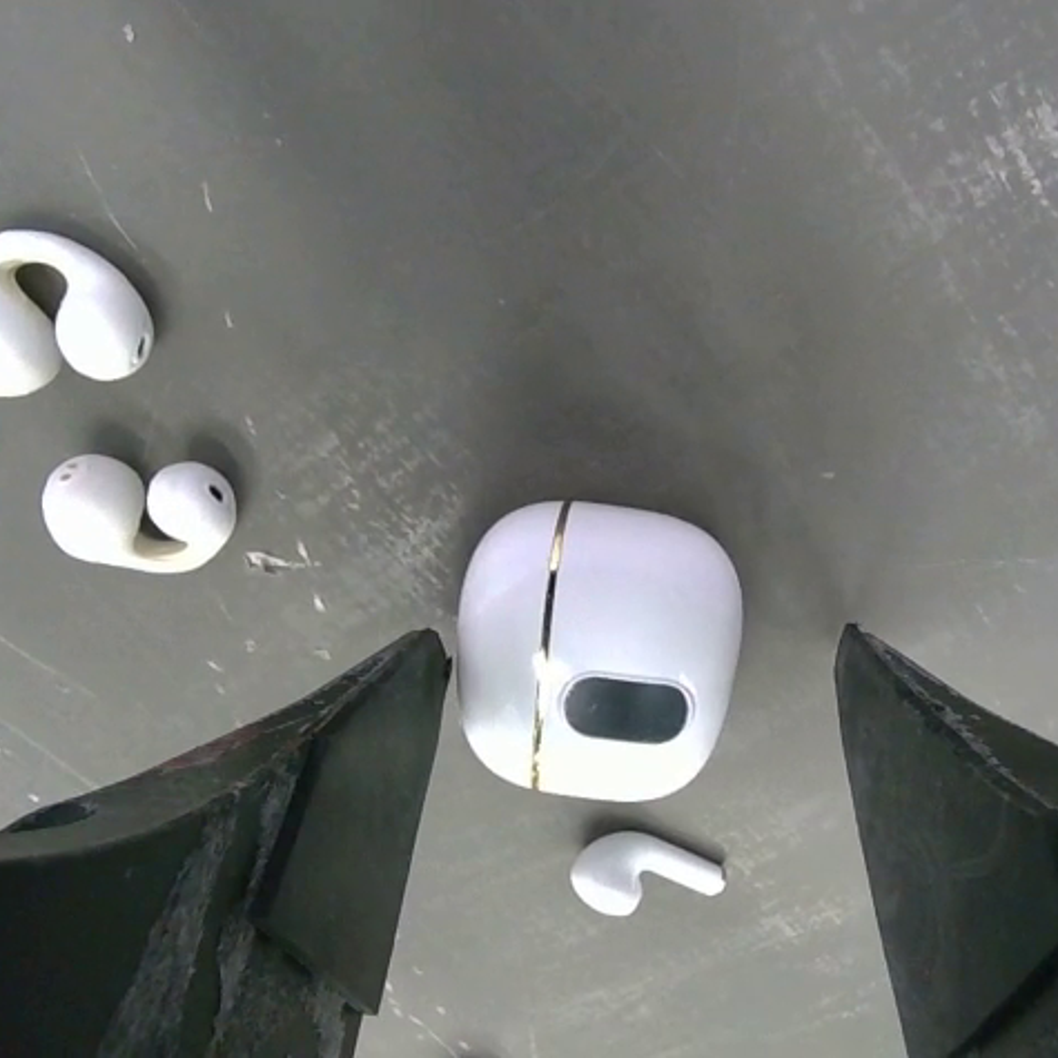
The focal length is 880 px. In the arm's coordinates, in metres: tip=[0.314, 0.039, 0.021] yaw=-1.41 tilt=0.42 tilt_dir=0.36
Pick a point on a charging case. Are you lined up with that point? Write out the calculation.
Charging case: pixel (600, 611)
Spot straight below the gripper: (639, 649)
Gap right in the picture: about -0.004 m
Gap up in the picture: about 0.017 m
Picture right, in the arm's axes = (cos(yaw), sin(yaw)) = (cos(-1.41), sin(-1.41)) = (0.160, -0.987)
Picture up, in the arm's axes = (-sin(yaw), cos(yaw)) = (0.987, 0.160)
Move = gap right * picture right + gap up * picture up = -0.004 * (0.160, -0.987) + 0.017 * (0.987, 0.160) = (0.016, 0.007) m
New position = tip + move = (0.314, 0.039) + (0.016, 0.007) = (0.330, 0.046) m
Length of the move = sqrt(0.016^2 + 0.007^2) = 0.017 m
Lined up (within 0.02 m)? 0.017 < 0.02, so yes
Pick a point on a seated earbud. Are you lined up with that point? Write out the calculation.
Seated earbud: pixel (609, 867)
Spot straight below the gripper: (639, 649)
Gap right in the picture: about -0.006 m
Gap up in the picture: about -0.055 m
Picture right, in the arm's axes = (cos(yaw), sin(yaw)) = (cos(-1.41), sin(-1.41)) = (0.160, -0.987)
Picture up, in the arm's axes = (-sin(yaw), cos(yaw)) = (0.987, 0.160)
Move = gap right * picture right + gap up * picture up = -0.006 * (0.160, -0.987) + (-0.055) * (0.987, 0.160) = (-0.055, -0.003) m
New position = tip + move = (0.314, 0.039) + (-0.055, -0.003) = (0.259, 0.036) m
Length of the move = sqrt((-0.055)^2 + (-0.003)^2) = 0.055 m
Lined up (within 0.02 m)? 0.055 >= 0.02, so no
